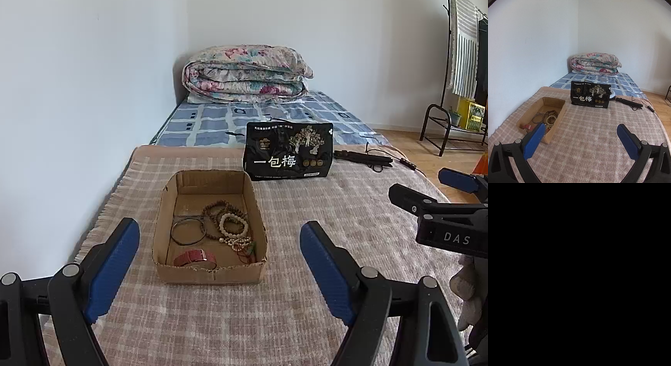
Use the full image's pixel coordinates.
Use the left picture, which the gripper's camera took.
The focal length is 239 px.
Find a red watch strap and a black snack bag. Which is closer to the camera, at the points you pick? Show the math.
Red watch strap: at (195, 257), depth ~ 32.2 cm
Black snack bag: at (288, 156), depth ~ 58.7 cm
Compare the depths: 32.2 < 58.7
Closer to the camera: red watch strap
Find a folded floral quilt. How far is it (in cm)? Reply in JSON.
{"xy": [247, 75], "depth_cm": 126.6}
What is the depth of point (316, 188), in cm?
56.3
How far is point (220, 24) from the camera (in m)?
1.53
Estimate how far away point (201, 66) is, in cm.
121.8
